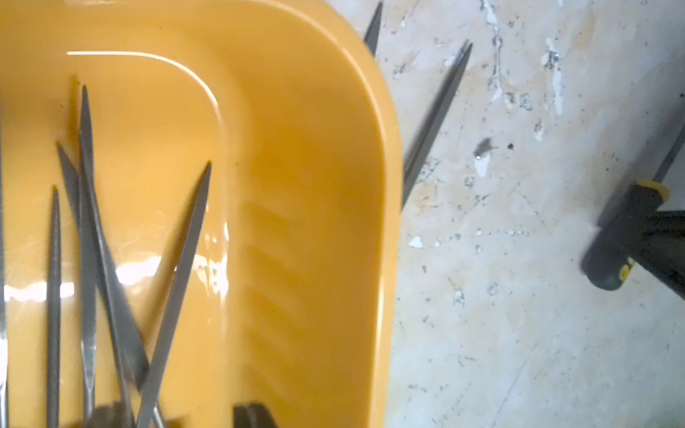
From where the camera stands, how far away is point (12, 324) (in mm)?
146

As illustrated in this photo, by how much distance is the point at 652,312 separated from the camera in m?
0.396

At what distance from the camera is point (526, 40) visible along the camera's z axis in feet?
0.836

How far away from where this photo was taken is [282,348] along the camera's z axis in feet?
0.608

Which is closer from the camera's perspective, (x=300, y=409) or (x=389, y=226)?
(x=389, y=226)

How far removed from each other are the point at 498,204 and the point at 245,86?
157 millimetres

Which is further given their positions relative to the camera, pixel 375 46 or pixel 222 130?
pixel 375 46

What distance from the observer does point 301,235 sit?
168mm

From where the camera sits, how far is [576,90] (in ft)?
0.939

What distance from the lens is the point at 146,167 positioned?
0.519 feet

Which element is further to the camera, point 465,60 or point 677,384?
point 677,384

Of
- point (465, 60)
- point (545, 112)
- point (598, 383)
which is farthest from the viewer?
point (598, 383)

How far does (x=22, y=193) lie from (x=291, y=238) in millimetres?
87

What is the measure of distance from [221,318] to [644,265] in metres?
0.223

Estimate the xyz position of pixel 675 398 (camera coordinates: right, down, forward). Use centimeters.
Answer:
(21.6, 11.4, 45.2)

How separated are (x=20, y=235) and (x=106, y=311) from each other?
3.8cm

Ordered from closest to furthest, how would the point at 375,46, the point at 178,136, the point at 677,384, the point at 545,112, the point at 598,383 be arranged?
1. the point at 178,136
2. the point at 375,46
3. the point at 545,112
4. the point at 598,383
5. the point at 677,384

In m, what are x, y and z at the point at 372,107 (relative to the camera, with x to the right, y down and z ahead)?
(0.006, -0.024, 0.126)

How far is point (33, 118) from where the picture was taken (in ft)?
0.431

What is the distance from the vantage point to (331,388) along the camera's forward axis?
0.547ft

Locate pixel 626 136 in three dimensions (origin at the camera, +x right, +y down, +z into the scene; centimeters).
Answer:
(14.3, -4.2, 32.3)

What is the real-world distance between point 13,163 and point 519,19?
21.9 cm

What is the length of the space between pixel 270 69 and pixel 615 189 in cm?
24.8
